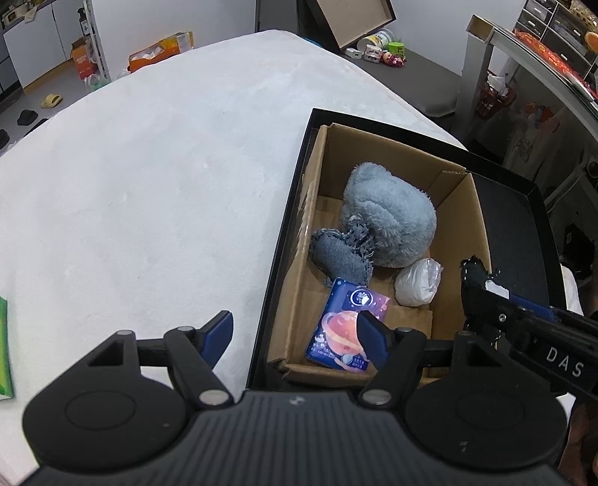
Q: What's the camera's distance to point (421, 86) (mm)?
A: About 576 millimeters
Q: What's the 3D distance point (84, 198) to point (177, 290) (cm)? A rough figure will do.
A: About 21 centimeters
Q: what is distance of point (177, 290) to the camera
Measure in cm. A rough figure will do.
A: About 25 centimeters
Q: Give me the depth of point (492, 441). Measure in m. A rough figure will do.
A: About 0.04 meters
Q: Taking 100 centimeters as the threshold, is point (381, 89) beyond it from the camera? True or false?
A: False
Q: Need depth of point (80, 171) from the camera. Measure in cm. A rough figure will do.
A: About 32 centimeters
